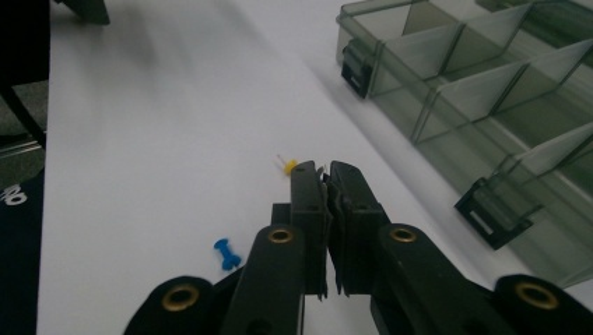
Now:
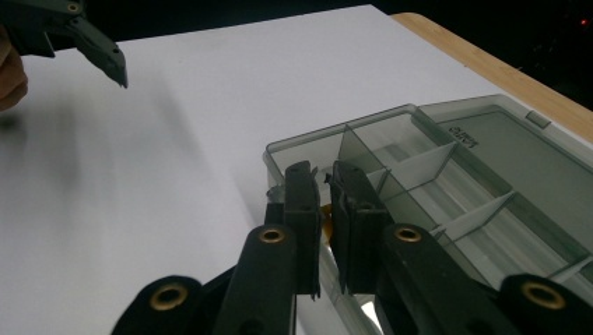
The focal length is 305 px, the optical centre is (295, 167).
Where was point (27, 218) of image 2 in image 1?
[118, 86]
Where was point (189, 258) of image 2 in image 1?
[271, 113]
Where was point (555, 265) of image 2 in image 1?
out of view
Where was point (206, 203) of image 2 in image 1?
[278, 75]
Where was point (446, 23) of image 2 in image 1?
out of view
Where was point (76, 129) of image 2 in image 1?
[145, 23]
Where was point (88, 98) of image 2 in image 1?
[151, 1]
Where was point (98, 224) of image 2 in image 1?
[182, 90]
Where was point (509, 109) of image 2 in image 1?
out of view
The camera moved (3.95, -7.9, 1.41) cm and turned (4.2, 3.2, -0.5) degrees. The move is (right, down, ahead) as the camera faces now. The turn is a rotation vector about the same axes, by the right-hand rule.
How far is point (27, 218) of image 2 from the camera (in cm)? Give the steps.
Match in image 1: (118, 86)
Lens distortion: small
With the camera's turn undone = (118, 86) rotated by (-4.2, -3.2, 0.5) degrees = (98, 106)
Disparity in y = 106 − 218 = -112 px
Pixels from centre = 106 − 167 = -61 px
Depth = (focal length × move down − pixels from centre × move ahead) ÷ disparity = (305 × (-7.9) − (-61) × 1.41) ÷ (-112) = (-2409.5 − (-86.01)) ÷ (-112) = -2323.49 ÷ (-112) = 20.7 cm
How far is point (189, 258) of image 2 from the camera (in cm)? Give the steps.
Match in image 1: (271, 113)
Lens distortion: small
With the camera's turn undone = (271, 113) rotated by (-4.2, -3.2, 0.5) degrees = (254, 135)
Disparity in y = 135 − 258 = -123 px
Pixels from centre = 135 − 167 = -32 px
Depth = (focal length × move down − pixels from centre × move ahead) ÷ disparity = (305 × (-7.9) − (-32) × 1.41) ÷ (-123) = (-2409.5 − (-45.12)) ÷ (-123) = -2364.38 ÷ (-123) = 19.2 cm
